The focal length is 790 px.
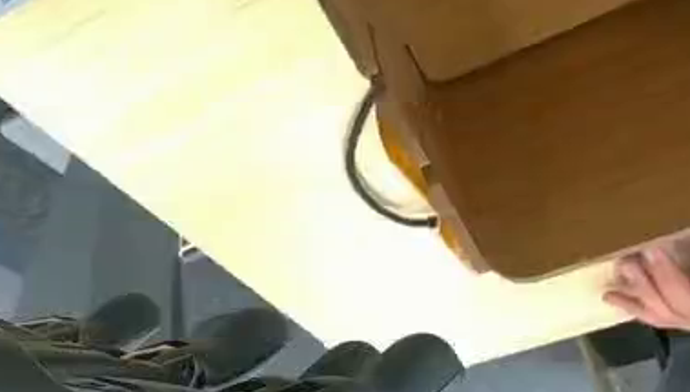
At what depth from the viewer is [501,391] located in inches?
116.23

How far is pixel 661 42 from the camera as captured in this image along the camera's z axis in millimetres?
205

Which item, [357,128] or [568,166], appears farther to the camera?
[357,128]

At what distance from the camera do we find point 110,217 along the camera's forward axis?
1.19m

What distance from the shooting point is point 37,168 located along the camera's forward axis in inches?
58.39

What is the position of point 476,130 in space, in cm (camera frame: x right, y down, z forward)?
(3.3, -1.8, 21.5)

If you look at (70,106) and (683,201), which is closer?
(683,201)

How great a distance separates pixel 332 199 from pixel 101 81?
0.14m

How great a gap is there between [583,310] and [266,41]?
13.59 inches

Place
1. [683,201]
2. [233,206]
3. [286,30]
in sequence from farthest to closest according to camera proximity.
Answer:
[233,206]
[286,30]
[683,201]

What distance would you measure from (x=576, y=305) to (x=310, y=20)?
33.0cm

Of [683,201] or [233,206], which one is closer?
[683,201]

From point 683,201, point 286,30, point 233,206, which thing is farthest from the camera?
point 233,206

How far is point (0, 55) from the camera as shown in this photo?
0.28 meters

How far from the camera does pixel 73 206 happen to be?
119.5cm

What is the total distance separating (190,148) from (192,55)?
59mm

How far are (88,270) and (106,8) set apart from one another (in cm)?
90.7

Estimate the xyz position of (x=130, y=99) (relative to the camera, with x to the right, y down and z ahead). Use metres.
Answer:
(-0.090, -0.040, 0.317)

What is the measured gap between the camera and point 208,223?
40.3cm

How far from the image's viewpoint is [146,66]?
303mm

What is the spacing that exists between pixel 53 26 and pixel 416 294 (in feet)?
0.98

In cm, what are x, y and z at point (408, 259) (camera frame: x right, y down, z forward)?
(3.4, 3.6, 46.7)

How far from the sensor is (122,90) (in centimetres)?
31.2
